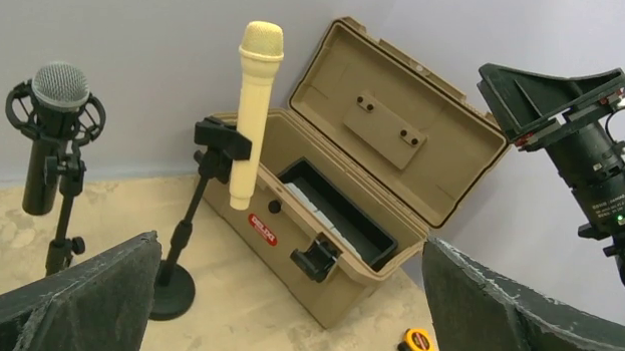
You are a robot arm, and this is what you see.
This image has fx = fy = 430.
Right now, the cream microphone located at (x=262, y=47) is 35 cm from the gripper tips.
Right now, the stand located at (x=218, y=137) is 39 cm from the gripper tips.
